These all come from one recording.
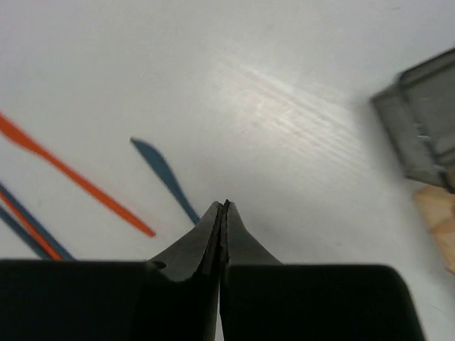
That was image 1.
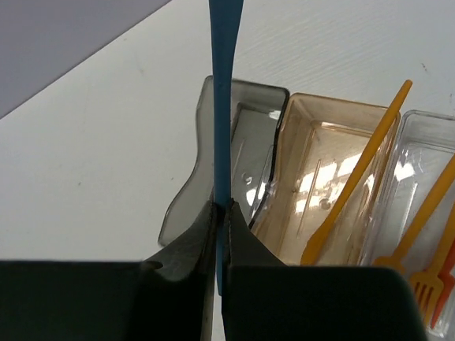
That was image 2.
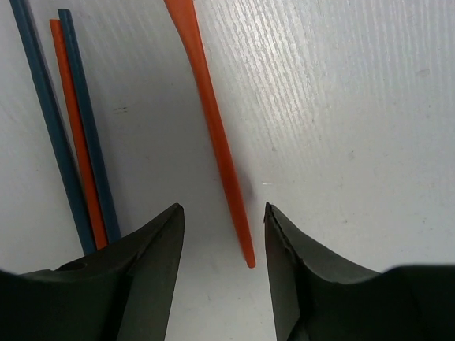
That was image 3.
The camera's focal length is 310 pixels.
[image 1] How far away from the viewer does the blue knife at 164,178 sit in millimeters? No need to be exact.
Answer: 268 mm
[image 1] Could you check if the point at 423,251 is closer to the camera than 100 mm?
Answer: no
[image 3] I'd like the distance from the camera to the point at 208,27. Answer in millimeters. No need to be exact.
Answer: 138 mm
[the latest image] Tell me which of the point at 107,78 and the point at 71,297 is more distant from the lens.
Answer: the point at 107,78
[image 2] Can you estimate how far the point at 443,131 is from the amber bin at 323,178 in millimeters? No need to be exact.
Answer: 103 mm
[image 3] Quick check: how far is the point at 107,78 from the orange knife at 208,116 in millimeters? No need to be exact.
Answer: 48 mm
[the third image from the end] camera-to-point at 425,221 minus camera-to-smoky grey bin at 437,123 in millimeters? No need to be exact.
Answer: 56 mm
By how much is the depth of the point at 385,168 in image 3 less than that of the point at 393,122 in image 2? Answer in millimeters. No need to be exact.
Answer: 40 mm
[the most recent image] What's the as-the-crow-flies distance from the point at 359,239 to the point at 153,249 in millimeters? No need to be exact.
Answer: 140 mm
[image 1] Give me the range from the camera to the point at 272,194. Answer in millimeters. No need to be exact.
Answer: 257 mm
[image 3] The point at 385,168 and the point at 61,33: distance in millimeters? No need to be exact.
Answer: 173 mm
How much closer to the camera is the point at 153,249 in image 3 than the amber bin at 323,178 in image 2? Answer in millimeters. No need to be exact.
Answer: 193 mm
